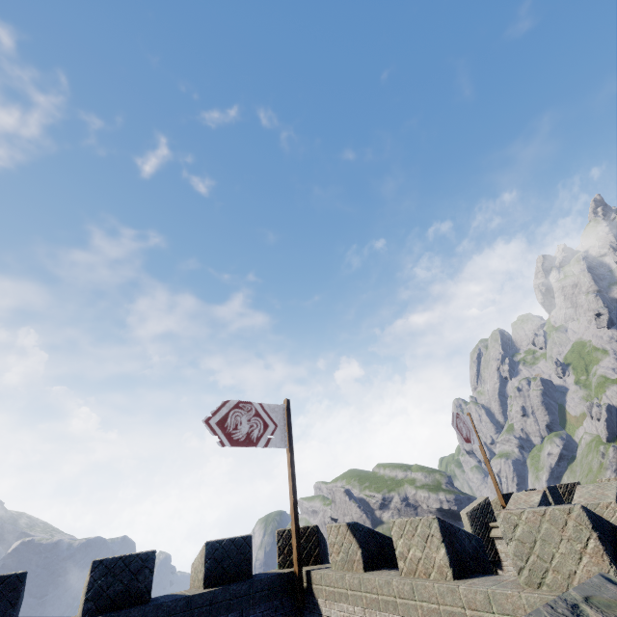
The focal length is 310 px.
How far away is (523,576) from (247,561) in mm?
6964

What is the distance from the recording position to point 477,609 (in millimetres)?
4906

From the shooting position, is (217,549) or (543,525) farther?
(217,549)

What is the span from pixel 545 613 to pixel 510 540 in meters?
5.47

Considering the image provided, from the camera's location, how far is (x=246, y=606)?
784cm

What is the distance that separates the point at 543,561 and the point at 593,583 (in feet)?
16.3

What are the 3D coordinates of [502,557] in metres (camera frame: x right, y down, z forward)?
(8.24, 10.58, 13.09)

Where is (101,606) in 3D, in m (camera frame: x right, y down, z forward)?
(-4.53, 6.54, 6.76)

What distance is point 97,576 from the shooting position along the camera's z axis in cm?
696

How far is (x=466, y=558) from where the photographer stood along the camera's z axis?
5.92 m

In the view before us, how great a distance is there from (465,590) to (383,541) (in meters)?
3.13

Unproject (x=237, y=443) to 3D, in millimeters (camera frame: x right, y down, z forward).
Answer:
(-2130, 4072, 9273)

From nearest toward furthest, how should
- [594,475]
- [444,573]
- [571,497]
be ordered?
[444,573], [571,497], [594,475]

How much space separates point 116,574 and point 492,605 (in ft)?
25.6

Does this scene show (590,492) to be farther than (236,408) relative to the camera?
Yes

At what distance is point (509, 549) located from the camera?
195 inches

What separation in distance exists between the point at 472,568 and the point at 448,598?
0.94m

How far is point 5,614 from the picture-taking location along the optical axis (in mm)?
6059

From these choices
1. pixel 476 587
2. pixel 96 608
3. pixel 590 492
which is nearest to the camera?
pixel 476 587

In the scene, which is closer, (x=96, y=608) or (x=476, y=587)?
(x=476, y=587)

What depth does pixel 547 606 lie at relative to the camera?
1001 millimetres

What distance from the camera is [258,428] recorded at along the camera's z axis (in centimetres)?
991

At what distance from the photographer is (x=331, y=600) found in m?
7.54
